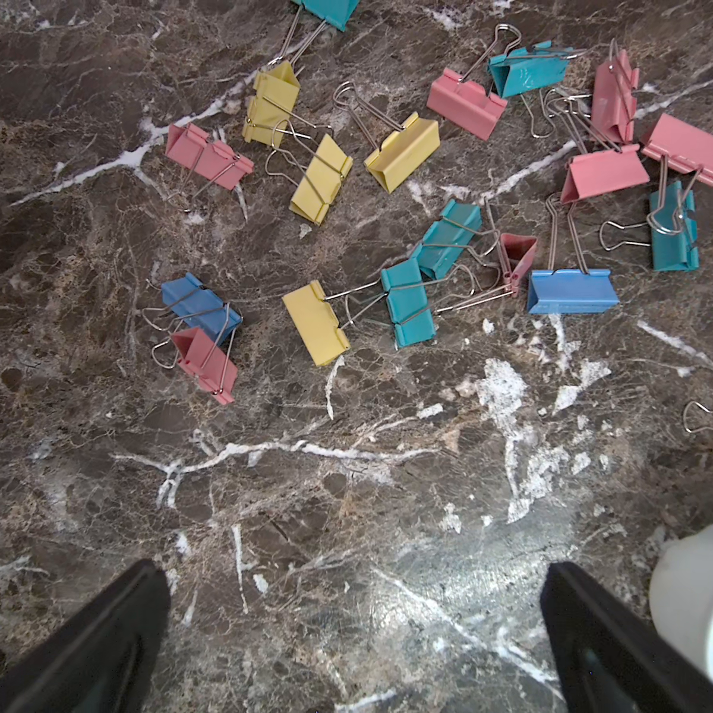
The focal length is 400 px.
If the arm adds an item to the right end of the row formed by the teal binder clip at 523,70 and the blue binder clip at 190,298, which one does it go next to, the teal binder clip at 523,70 or the blue binder clip at 190,298?
the teal binder clip

Which way does the teal binder clip at 523,70 travel if it's shoved outward, away from the photo's middle, right or left?
right

Suppose the pink clip at 693,150 is rotated so it points at the blue binder clip at 190,298. Does it then point right or left in the camera's view?
left

With y growing downward, would a filter keeping objects whose y is smaller than the y of the blue binder clip at 190,298 keep the pink clip at 693,150?
yes

If I add a logo on one half, which half keeps it off the pink clip at 693,150, left or right?
left

